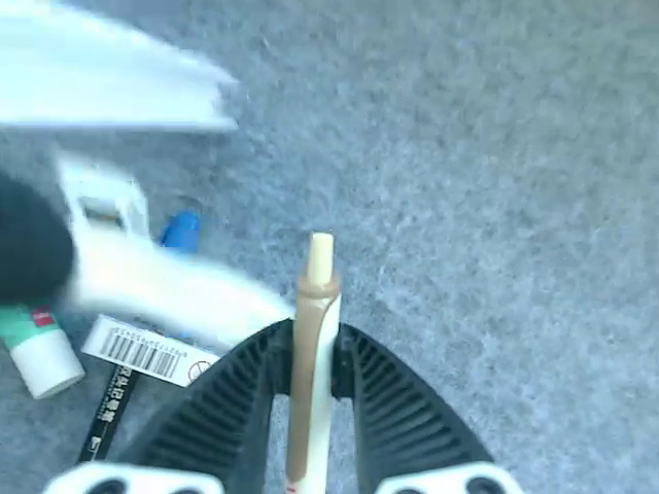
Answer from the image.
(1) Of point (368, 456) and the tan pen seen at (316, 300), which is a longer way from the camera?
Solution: the tan pen seen at (316, 300)
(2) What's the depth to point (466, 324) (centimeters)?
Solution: About 21.1 cm.
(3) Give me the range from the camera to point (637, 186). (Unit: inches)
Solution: 8.8 in or so.
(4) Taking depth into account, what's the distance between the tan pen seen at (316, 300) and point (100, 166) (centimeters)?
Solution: The distance is about 15.0 cm.
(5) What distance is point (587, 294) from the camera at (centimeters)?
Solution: It's 21.6 cm away.
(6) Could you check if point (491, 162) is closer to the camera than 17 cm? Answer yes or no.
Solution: no
